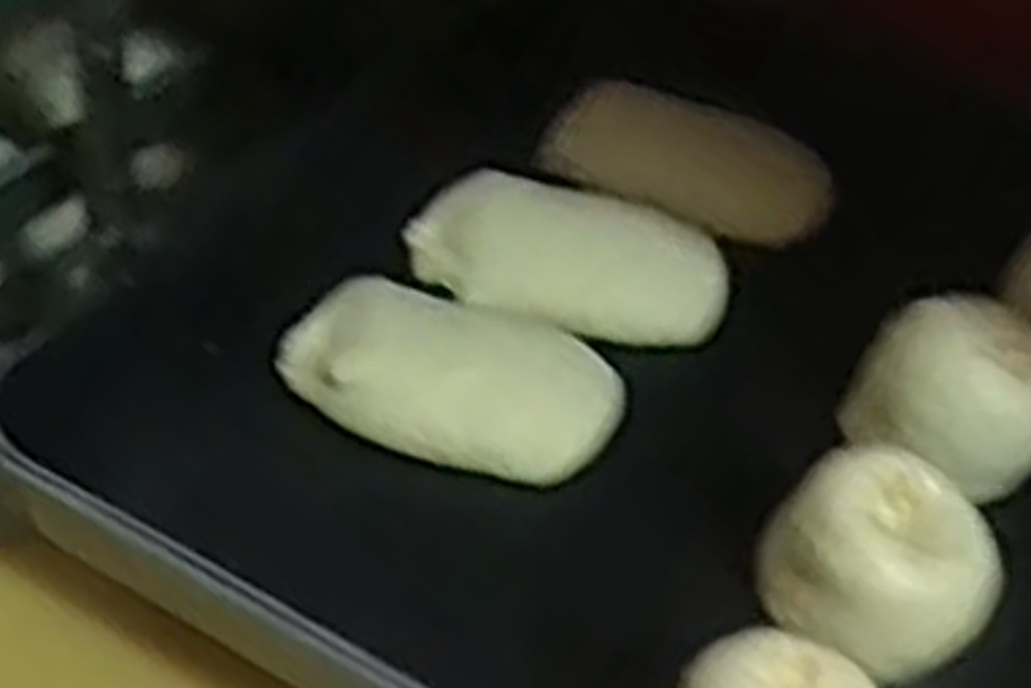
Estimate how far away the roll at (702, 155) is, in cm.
64.0
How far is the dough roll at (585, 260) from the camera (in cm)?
59.2
